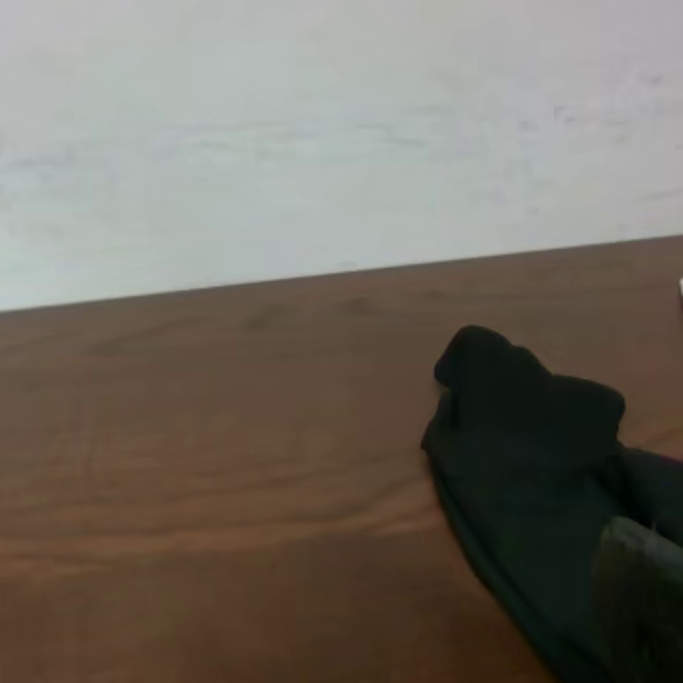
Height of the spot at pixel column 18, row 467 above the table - 0.0 inches
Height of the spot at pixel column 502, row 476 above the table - 1.4 inches
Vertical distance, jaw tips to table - 6.9 inches
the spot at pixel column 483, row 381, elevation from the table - 1.7 inches
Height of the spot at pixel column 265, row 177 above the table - 4.1 inches
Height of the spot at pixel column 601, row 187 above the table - 2.4 inches
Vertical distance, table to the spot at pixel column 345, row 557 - 0.0 inches
